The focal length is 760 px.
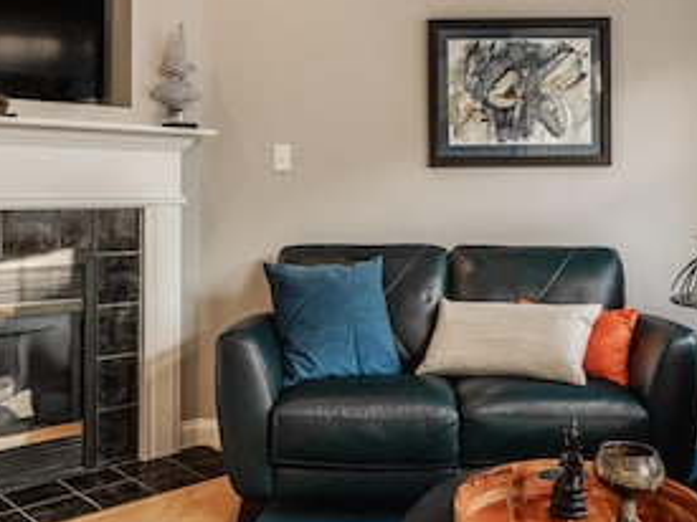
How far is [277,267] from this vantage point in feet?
9.25

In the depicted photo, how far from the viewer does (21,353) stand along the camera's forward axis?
3048 mm

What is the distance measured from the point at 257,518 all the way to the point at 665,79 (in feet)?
7.88

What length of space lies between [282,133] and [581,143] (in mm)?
1301

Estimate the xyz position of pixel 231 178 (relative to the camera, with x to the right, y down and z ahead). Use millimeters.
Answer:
(-496, -363, 3350)

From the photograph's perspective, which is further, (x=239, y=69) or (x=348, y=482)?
(x=239, y=69)

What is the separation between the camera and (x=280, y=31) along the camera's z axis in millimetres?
3302

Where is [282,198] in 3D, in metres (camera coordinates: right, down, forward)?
(-0.28, -0.27, 3.34)

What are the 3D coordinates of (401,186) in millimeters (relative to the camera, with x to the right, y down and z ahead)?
(241, -330, 3287)

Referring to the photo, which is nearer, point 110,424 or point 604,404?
point 604,404

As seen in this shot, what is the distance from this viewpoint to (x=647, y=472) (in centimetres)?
134

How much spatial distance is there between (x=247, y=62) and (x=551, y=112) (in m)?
1.34

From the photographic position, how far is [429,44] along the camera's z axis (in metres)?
3.22

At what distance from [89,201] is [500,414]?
1749mm

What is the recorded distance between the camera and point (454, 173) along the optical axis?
326cm

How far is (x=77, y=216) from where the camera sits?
303cm

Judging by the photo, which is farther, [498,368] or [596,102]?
[596,102]

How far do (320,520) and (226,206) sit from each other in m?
1.43

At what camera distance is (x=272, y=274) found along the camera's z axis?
2.78 metres

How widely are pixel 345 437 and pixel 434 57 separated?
1.69 m

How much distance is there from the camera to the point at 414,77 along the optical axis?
3254 mm
